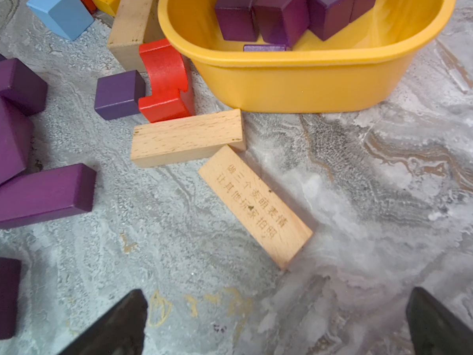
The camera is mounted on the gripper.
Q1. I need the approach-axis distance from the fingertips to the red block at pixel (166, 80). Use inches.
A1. 5.5in

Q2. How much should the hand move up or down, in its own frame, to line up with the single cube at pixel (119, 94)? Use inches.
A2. 1.4in up

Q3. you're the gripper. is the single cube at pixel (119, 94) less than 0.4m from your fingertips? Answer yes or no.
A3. yes

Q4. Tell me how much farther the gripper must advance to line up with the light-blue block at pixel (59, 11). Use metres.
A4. 0.194m

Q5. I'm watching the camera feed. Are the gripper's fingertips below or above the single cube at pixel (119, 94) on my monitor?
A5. below

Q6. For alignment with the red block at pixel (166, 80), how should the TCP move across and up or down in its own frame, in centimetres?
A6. 8.2cm to the left / 4.4cm up

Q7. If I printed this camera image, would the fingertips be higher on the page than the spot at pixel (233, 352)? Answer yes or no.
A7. yes

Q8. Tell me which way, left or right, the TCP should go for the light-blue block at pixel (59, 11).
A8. left

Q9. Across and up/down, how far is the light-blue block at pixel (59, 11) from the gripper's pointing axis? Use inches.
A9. 7.4in to the left / 3.4in up

